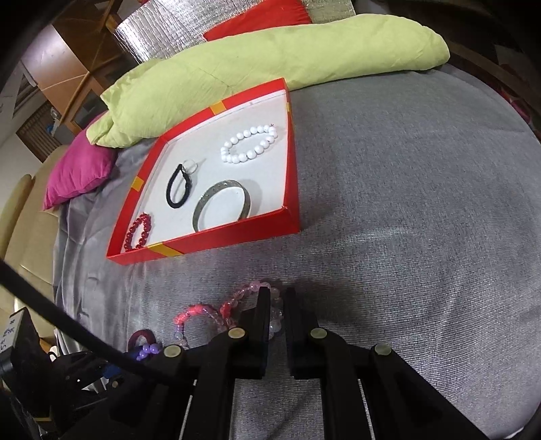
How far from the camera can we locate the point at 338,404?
43 mm

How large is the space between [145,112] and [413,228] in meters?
0.482

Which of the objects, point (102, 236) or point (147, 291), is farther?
point (102, 236)

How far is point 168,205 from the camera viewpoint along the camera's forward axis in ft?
0.787

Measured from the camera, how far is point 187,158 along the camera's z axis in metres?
0.279

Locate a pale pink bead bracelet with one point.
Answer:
(276, 312)

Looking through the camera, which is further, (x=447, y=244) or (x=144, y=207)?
(x=144, y=207)

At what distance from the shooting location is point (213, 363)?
0.061m

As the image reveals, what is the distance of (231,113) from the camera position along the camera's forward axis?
0.301 metres

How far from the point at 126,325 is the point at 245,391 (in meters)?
0.170

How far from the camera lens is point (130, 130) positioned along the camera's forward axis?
0.337m

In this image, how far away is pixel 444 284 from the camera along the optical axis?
0.095 m

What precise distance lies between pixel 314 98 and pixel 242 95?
12.0 centimetres

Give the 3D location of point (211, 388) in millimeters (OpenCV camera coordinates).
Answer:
(-19, 46, 50)

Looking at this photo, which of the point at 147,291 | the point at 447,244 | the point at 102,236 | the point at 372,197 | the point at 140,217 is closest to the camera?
the point at 447,244

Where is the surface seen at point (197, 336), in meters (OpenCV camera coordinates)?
(-0.060, 0.077, 0.145)

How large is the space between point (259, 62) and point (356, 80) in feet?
0.521

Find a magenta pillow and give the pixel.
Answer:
[80, 169]

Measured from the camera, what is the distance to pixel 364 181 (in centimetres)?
15.2
